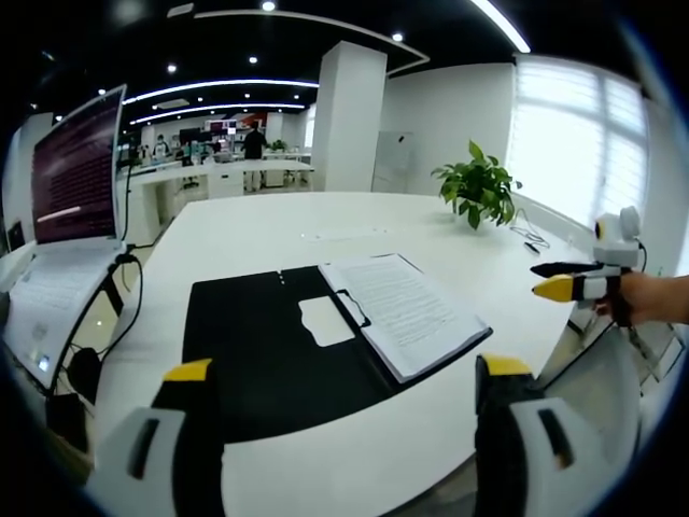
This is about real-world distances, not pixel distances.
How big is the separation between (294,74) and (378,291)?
5625 millimetres

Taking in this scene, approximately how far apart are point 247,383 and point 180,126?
8.01 m

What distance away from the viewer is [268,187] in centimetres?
462.1

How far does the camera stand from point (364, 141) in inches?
110.43

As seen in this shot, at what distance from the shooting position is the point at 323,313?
0.35 m

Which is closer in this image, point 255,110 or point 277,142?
point 277,142

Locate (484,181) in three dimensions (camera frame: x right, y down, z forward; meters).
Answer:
(0.569, -0.315, 0.769)

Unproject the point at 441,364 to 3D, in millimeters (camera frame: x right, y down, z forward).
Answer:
(136, 152, 278)

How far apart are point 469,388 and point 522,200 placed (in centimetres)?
245.1

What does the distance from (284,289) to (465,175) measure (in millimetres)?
840

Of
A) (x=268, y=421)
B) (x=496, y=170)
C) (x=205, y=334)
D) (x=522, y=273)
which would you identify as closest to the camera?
(x=268, y=421)

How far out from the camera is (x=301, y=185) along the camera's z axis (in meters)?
4.80

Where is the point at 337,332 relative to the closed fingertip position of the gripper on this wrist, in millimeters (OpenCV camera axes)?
(-17, 51, 206)

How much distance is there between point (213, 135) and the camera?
3755mm

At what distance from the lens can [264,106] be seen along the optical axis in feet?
18.16

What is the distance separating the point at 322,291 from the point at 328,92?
3.03 m

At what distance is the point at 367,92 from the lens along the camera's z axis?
7.987ft

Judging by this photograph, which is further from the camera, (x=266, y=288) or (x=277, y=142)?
(x=277, y=142)

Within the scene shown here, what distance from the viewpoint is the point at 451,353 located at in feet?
0.94

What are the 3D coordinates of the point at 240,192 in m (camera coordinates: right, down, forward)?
(-1.095, -0.678, 2.088)

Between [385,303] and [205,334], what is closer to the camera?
[205,334]

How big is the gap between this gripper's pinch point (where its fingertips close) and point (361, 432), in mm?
148

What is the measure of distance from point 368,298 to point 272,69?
5392 millimetres

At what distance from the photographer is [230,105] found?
4.85 m

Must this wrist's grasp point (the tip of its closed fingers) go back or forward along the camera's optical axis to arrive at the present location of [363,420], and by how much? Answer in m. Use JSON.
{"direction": "forward", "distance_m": 0.086}

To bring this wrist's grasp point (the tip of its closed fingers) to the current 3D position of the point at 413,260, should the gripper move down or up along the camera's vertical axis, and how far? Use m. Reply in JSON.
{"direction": "up", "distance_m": 0.053}

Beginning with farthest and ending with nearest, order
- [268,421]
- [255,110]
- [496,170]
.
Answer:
[255,110] → [496,170] → [268,421]
